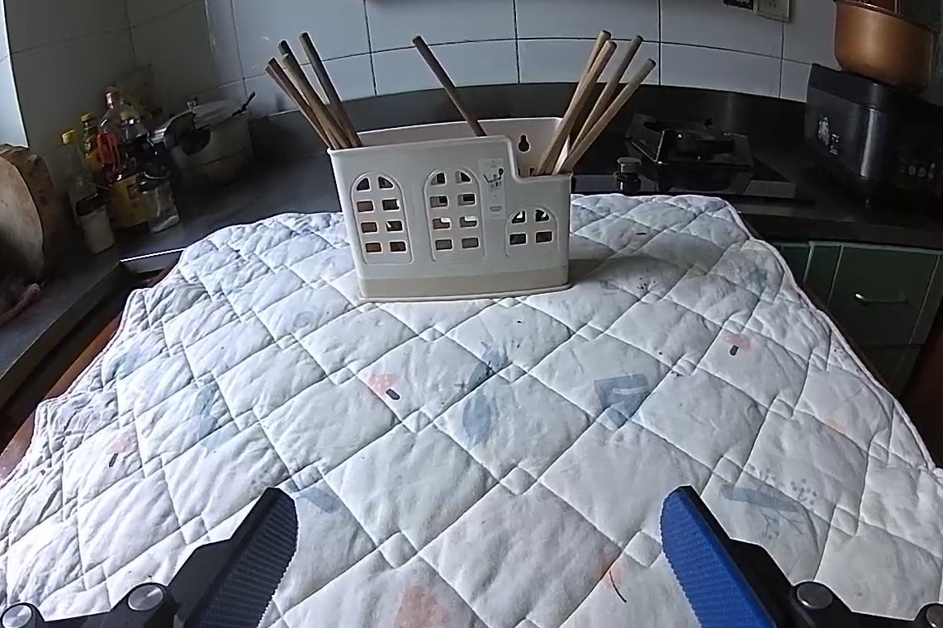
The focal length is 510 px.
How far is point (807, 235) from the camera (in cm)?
64.5
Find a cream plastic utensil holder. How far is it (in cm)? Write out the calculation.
Location: (446, 211)
Opposite edges: (345, 218), (569, 203)
Span in the image = √((569 - 345)² + (218 - 203)²) = 225 px
Actual span ≈ 18.4 cm
Distance = focal length · actual span / span in the image = 510 · 18.4 / 225 = 41.7 cm
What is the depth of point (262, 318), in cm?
44.6
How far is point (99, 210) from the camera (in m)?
0.740
